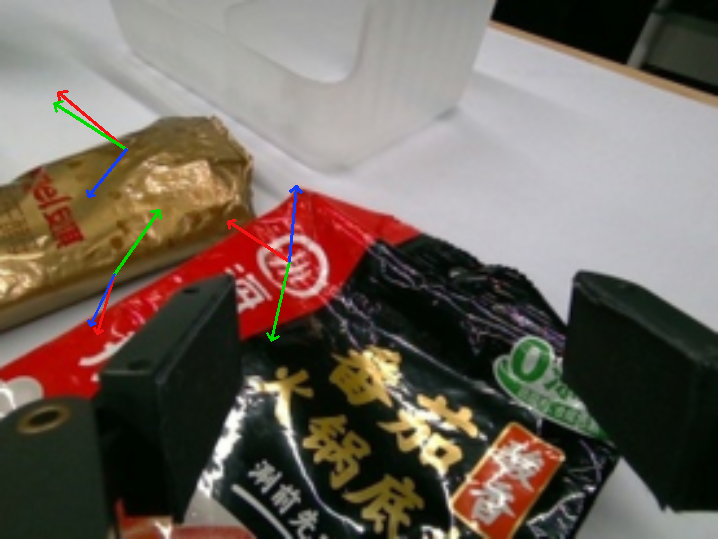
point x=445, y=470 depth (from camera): 131 mm
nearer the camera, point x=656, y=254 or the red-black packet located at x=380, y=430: the red-black packet located at x=380, y=430
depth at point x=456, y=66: 278 mm
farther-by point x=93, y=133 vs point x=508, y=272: 96 mm
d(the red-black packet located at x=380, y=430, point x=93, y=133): 239 mm
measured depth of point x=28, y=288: 170 mm
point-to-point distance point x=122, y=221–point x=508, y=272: 147 mm
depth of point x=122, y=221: 188 mm
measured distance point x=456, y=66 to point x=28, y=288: 237 mm
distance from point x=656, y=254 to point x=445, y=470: 171 mm
